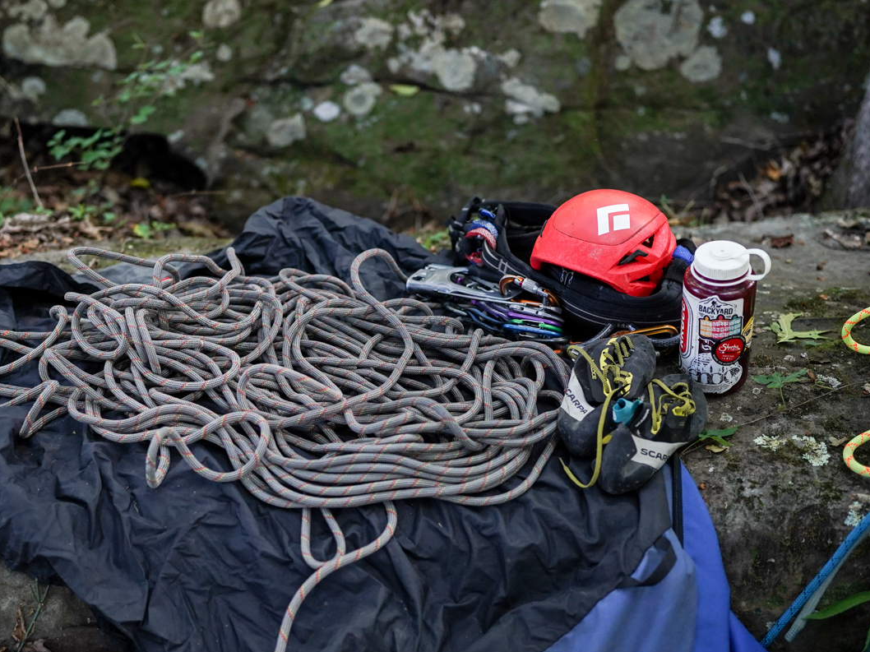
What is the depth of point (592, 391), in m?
2.041
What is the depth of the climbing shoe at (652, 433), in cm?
195.4
